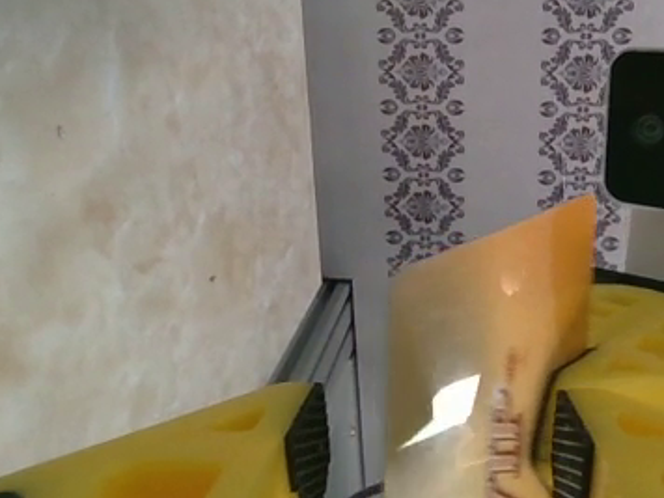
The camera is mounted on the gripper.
Measured along the approach axis, the fingertips are short of the orange-gold credit card seen at column 487, row 316 by 0.7 centimeters.
The arm's lateral step to align the jaws with the orange-gold credit card seen at column 487, row 316 is 0.6 centimeters right.
